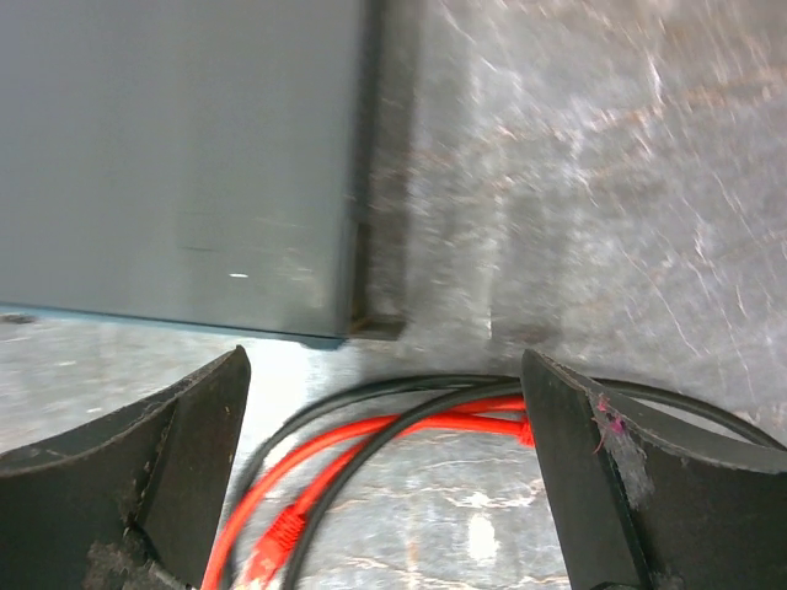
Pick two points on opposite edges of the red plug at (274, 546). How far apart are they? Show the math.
True size ≈ 1.4 cm
Edges: (261, 538), (288, 556)
Size in pixels = √((288 − 261)² + (556 − 538)²) = 32 px
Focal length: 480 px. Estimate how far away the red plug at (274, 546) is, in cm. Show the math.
Distance = focal length × true size ÷ size in pixels = 480 × 1.4 ÷ 32 = 21.0 cm
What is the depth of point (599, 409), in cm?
9.6
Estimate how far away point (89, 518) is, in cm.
7.1
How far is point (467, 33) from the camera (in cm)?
19.5
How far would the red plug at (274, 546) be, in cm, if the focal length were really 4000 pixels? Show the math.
Distance = focal length × true size ÷ size in pixels = 4000 × 1.4 ÷ 32 = 175.0 cm
